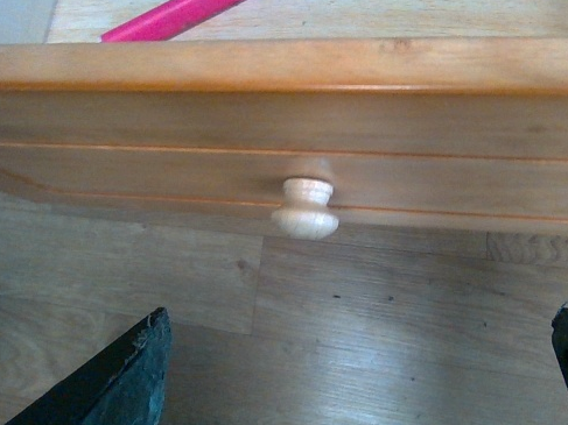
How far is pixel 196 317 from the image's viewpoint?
52.8 cm

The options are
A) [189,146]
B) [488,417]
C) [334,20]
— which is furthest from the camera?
[488,417]

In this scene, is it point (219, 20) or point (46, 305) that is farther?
point (46, 305)

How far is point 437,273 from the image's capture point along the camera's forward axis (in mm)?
473

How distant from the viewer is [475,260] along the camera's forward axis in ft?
1.529

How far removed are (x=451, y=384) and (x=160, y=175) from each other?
14.94 inches

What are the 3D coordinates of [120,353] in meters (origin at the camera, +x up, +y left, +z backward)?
(-0.025, 0.028, -0.083)

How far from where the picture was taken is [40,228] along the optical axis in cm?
61.0

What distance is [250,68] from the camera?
10.7 cm

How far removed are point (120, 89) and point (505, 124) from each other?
94 millimetres

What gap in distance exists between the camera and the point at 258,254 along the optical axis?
0.529m

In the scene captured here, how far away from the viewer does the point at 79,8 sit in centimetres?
26.9

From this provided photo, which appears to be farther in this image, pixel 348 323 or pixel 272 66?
pixel 348 323

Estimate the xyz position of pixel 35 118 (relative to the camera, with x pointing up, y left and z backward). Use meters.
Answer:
(0.028, 0.074, -0.144)

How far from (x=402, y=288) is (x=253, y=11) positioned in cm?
33.0

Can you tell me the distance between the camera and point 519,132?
110 mm

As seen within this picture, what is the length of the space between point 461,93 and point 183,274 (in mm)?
484

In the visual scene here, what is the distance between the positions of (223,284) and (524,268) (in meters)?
0.321

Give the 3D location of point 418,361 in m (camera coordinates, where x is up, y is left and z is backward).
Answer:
(-0.150, -0.135, -0.456)

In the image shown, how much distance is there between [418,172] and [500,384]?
373 millimetres

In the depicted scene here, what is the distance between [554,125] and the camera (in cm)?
10.5

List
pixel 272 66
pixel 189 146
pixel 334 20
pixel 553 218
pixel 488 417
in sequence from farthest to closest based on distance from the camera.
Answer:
pixel 488 417
pixel 334 20
pixel 553 218
pixel 189 146
pixel 272 66

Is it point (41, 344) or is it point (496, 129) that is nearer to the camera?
point (496, 129)
